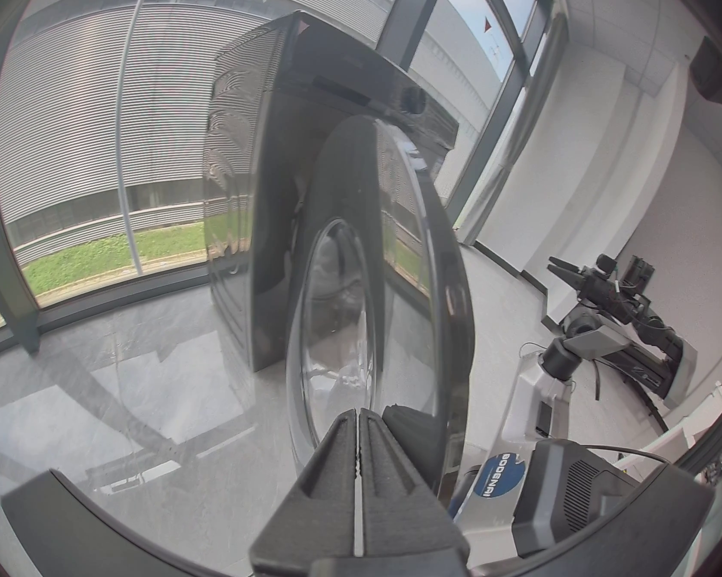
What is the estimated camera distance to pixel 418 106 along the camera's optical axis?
0.428m

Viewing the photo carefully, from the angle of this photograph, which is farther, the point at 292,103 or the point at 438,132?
the point at 438,132

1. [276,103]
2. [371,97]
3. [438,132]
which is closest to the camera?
[276,103]

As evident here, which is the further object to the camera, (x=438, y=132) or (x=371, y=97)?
(x=438, y=132)

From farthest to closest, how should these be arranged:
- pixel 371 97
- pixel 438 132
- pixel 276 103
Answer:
pixel 438 132 > pixel 371 97 > pixel 276 103

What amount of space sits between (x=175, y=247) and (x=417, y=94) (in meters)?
0.977

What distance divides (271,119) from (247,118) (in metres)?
0.044

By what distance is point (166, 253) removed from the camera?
2.348 ft

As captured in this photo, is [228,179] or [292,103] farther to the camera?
[228,179]

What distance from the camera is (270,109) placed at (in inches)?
9.61

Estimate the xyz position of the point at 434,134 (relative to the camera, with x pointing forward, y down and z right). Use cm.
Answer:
(53.9, -43.1, 20.7)

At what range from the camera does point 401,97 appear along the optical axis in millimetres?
378

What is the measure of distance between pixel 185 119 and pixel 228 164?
0.502m

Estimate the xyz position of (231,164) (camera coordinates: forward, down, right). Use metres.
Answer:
(0.317, -0.213, -0.217)

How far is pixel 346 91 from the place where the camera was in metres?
0.294

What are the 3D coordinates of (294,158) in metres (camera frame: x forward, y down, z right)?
(0.323, -0.210, -0.106)

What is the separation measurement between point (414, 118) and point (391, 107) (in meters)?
0.100

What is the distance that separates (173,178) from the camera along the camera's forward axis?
1.922ft

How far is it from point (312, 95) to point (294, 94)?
0.030 meters

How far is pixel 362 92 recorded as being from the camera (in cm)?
31.1

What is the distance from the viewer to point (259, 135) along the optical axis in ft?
0.856

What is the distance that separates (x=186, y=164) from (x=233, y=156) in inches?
20.93

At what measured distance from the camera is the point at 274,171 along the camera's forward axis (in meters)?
0.313
